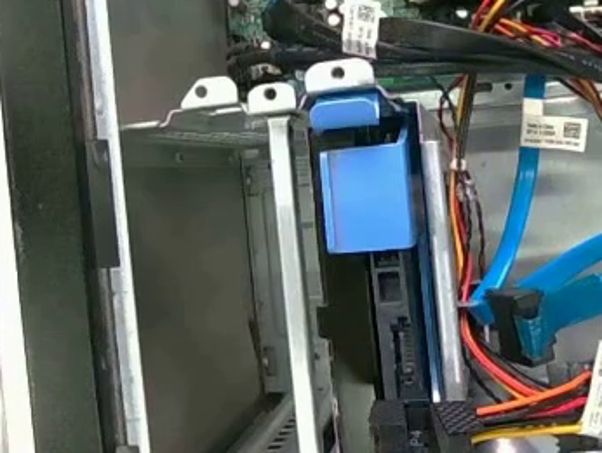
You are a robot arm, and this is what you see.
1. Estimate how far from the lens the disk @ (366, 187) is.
About 0.171 meters.
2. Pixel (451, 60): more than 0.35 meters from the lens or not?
no
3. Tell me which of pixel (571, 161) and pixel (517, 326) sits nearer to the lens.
Pixel (517, 326), by the look of it.
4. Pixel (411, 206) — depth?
It's roughly 0.172 meters from the lens.
